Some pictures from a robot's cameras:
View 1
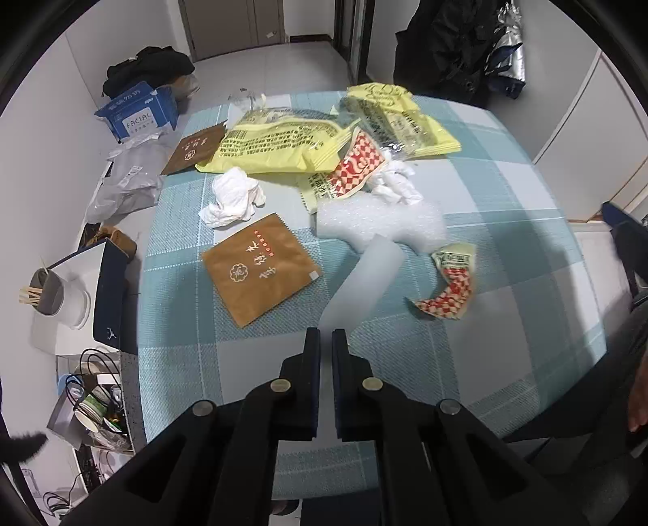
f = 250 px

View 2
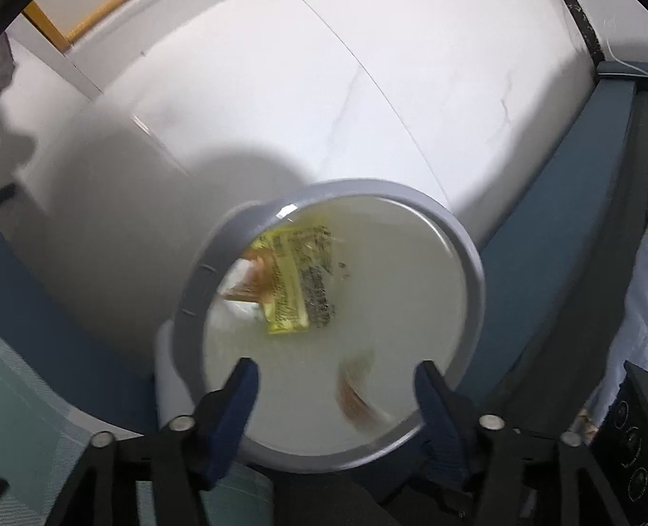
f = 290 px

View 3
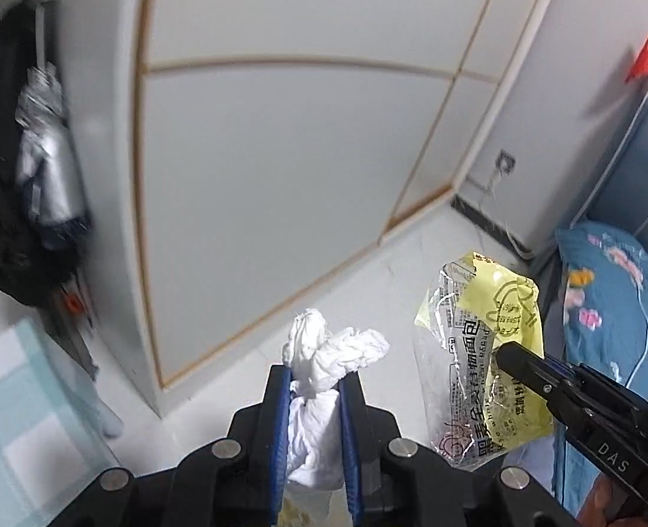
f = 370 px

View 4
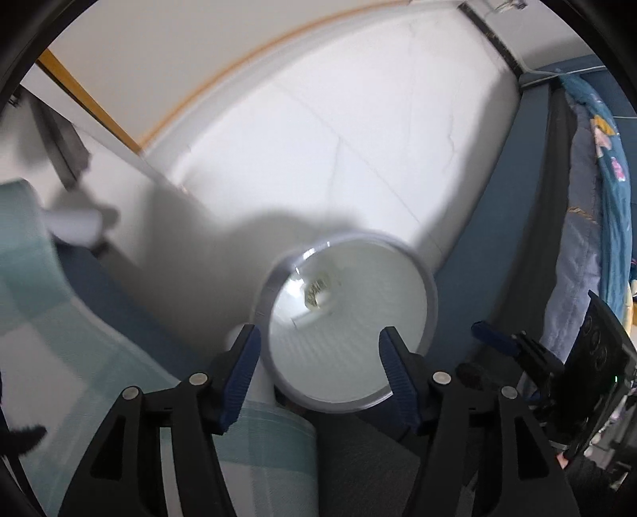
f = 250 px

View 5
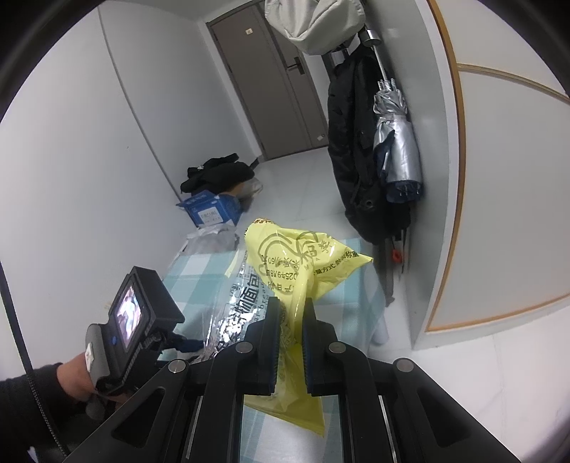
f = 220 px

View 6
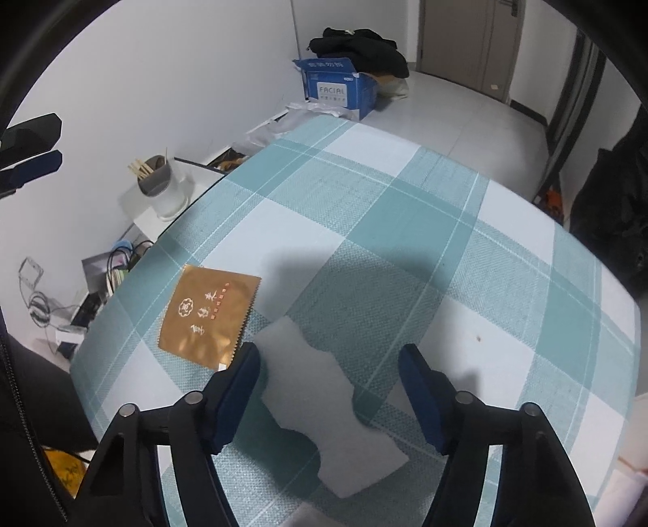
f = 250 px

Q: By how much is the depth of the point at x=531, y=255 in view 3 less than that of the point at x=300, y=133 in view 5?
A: 65.3 centimetres
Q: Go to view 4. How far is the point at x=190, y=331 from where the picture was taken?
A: 42.2 centimetres
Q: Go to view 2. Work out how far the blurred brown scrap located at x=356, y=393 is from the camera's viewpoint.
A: 25.0 centimetres
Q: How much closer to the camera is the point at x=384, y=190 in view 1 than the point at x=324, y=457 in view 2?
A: 3.3 centimetres
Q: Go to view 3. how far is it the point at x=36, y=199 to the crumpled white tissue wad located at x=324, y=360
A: 40.2 centimetres
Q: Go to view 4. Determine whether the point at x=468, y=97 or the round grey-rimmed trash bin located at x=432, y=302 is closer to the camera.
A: The round grey-rimmed trash bin located at x=432, y=302
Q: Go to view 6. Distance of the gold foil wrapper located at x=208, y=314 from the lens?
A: 13.5 centimetres
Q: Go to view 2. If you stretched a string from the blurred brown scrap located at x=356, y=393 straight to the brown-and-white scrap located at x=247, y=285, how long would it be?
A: 16.5 centimetres
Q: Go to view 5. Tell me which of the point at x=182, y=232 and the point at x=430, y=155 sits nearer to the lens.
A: The point at x=430, y=155
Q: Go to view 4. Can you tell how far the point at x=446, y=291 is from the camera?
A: 47.0 centimetres
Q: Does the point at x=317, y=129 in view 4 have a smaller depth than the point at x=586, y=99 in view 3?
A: Yes
